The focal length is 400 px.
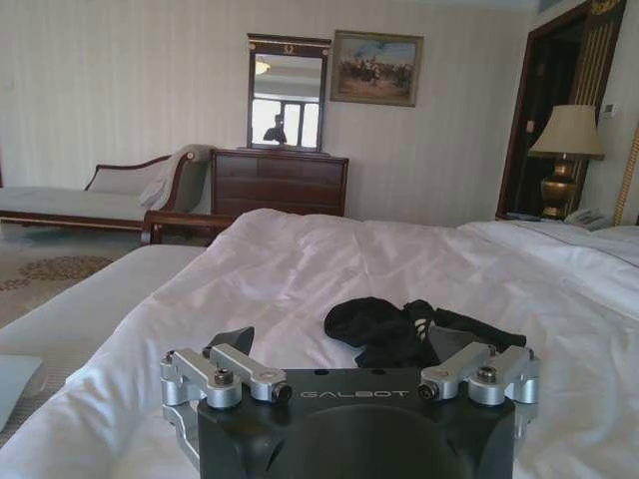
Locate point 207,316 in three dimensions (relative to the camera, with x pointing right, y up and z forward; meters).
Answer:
(-0.206, -0.130, 0.707)

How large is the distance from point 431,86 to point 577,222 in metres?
1.96

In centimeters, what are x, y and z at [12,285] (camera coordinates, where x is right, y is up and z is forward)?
(-187.4, -24.9, 236.5)

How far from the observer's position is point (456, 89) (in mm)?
3643

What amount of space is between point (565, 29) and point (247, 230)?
313.4 centimetres

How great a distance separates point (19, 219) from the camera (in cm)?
311.8

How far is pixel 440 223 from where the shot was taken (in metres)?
3.94

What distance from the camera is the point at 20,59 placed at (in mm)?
3516

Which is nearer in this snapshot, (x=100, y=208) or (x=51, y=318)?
(x=51, y=318)

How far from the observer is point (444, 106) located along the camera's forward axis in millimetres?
3677

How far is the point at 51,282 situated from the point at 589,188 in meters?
3.54

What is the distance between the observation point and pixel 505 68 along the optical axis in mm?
3608

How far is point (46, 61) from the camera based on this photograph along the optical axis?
138.61 inches

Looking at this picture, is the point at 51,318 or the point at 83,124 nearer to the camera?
the point at 51,318

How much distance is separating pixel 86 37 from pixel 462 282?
3.99 m

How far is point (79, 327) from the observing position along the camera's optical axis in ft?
3.32
